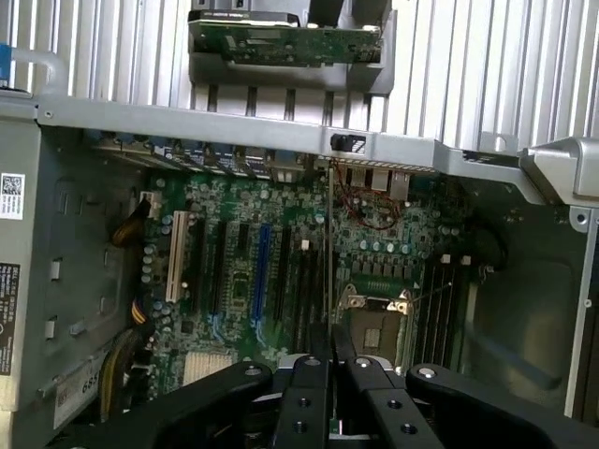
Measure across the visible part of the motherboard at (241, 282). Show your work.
True span ≈ 27.9 cm
Edge pixels: (141, 285), (424, 277)
Apparent span = sqrt((424 - 141)^2 + (285 - 277)^2) = 283 px
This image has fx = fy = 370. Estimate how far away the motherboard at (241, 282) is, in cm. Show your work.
Distance from the camera = focal length * true span / apparent span = 370 * 27.9 / 283 = 36.5 cm
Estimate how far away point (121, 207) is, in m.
0.320
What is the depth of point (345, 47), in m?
0.315
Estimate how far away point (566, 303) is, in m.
0.238
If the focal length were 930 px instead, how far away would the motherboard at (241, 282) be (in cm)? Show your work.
Distance from the camera = focal length * true span / apparent span = 930 * 27.9 / 283 = 91.7 cm
